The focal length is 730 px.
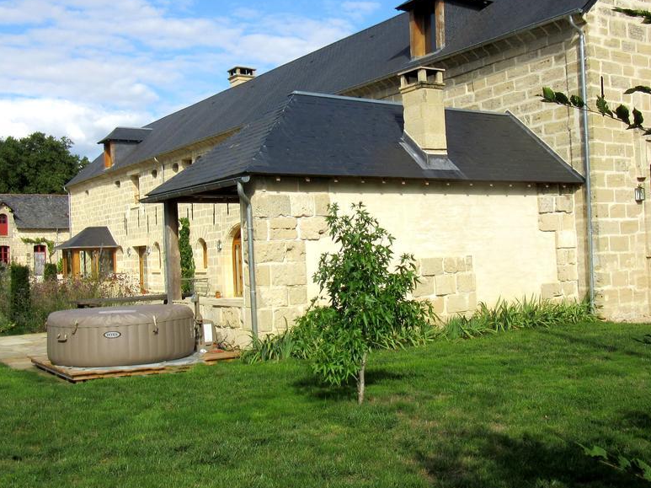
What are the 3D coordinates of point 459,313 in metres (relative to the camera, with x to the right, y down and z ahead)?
(2.29, 1.18, 12.37)

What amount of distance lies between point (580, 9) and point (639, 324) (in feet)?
18.6

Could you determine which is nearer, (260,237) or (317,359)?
(317,359)

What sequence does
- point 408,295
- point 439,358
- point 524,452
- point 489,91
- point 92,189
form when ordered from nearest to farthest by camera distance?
1. point 524,452
2. point 439,358
3. point 408,295
4. point 489,91
5. point 92,189

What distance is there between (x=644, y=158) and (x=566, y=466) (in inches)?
417

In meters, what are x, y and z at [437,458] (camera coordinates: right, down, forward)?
(0.83, 1.58, 5.36)

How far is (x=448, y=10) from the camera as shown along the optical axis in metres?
16.6

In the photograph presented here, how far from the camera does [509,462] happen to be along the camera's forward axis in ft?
16.9

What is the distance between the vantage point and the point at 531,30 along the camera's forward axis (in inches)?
540

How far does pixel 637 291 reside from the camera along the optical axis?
13.7m

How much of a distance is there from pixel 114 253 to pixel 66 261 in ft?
19.1

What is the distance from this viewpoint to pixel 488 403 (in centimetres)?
701

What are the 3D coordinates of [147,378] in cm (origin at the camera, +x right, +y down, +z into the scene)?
(-224, 170, 940)

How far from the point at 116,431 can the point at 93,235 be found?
84.9 feet

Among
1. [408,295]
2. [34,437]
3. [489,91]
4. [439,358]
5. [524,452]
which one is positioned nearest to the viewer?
[524,452]

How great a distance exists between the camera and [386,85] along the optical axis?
1771 cm

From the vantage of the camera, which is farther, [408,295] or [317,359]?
[408,295]

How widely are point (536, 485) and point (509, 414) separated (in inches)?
74.3

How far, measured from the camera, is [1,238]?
47506mm

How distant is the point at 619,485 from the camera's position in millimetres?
4590

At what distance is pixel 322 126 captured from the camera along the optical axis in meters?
12.2

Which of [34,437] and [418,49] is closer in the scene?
[34,437]

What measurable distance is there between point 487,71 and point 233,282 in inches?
367
